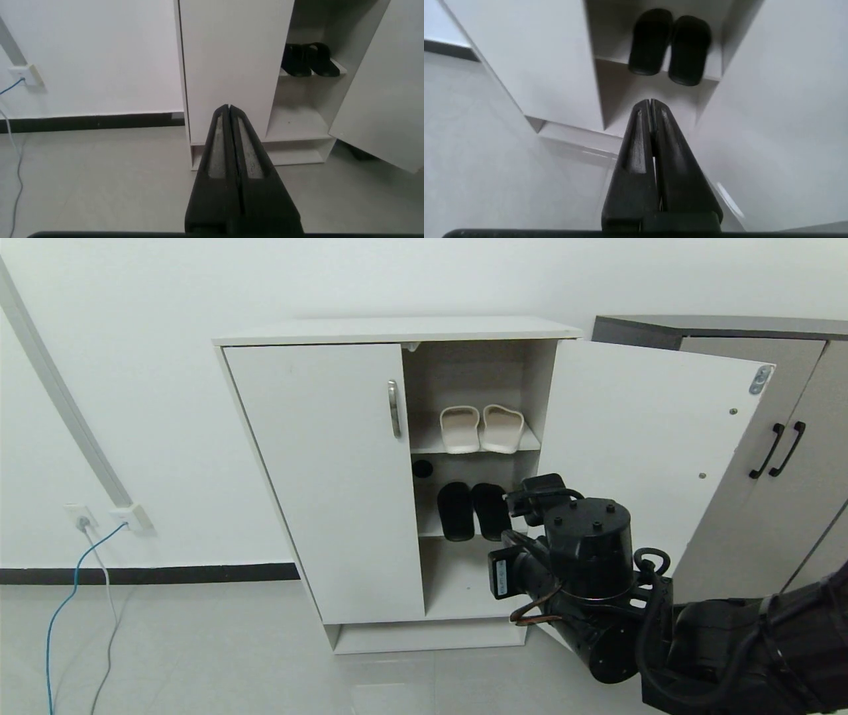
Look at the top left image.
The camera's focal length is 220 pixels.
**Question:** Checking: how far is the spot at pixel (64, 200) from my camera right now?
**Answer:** 26.1 inches

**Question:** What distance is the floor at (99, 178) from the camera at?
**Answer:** 28.4 inches

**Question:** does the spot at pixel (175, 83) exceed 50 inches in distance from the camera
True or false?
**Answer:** false

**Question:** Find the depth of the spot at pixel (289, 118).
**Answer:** 29.3 inches

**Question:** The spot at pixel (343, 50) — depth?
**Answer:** 24.1 inches

